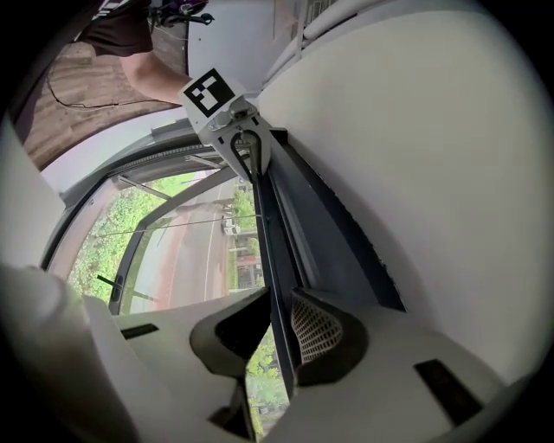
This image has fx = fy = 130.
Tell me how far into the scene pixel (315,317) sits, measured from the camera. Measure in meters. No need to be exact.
Around 0.06 m
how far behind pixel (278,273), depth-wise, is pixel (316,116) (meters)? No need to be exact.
Around 0.09 m
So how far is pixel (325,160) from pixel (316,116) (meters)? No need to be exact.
Around 0.10 m
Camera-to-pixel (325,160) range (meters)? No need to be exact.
Around 0.21 m
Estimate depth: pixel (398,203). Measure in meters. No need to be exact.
Around 0.09 m
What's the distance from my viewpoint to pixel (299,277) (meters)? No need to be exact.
Around 0.11 m
